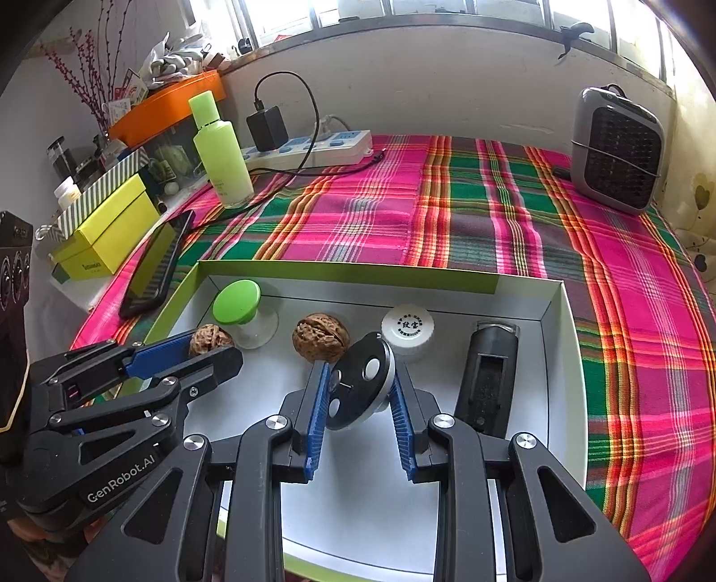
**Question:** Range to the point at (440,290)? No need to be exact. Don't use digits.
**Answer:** Fourteen centimetres.

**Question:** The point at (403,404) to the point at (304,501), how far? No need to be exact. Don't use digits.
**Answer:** Seven centimetres.

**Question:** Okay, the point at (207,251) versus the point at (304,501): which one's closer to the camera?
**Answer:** The point at (304,501).

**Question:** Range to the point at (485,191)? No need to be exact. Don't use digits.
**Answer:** Twenty-four centimetres.

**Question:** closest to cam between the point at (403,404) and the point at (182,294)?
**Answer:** The point at (403,404).

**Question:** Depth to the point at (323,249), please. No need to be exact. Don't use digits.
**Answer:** Twenty-one centimetres.

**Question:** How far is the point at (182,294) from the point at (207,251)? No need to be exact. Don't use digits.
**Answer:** Ten centimetres.

